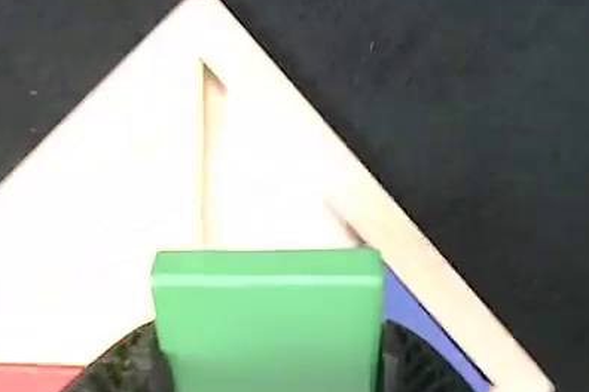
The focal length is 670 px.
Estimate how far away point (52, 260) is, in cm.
15.9
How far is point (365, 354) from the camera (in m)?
0.120
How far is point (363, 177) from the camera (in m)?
0.155
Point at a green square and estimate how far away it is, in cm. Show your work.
Location: (264, 328)
Endpoints: (159, 341), (380, 341)
Apparent span = 380 − 159 = 221 px
True span ≈ 3.9 cm
Distance = focal length × true span ÷ apparent span = 670 × 3.9 ÷ 221 = 11.8 cm
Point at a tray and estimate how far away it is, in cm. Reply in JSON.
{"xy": [424, 281], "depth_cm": 16.3}
